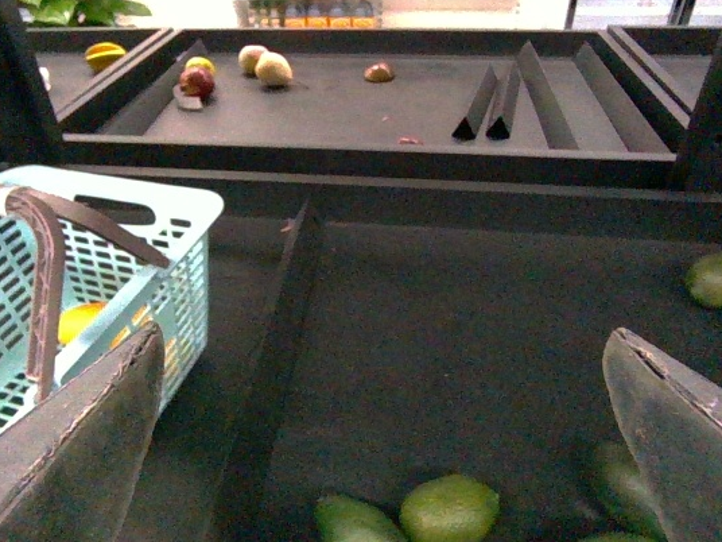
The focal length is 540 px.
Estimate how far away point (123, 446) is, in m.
0.08
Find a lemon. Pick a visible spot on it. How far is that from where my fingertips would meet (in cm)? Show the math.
Where the fingertips would meet: pixel (381, 345), depth ≈ 10.0 cm
Lemon: pixel (449, 508), depth ≈ 42.3 cm
Forward = object depth - fingertip depth = 42.3 - 10.0 = 32.3 cm
Right of the fingertips ≈ 7.9 cm
Down from the fingertips ≈ 20.3 cm
Total distance = sqrt(forward^2 + right^2 + down^2) = sqrt(32.3^2 + 7.9^2 + 20.3^2) = 39.0 cm
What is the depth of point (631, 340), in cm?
9.3
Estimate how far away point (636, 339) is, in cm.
9.2
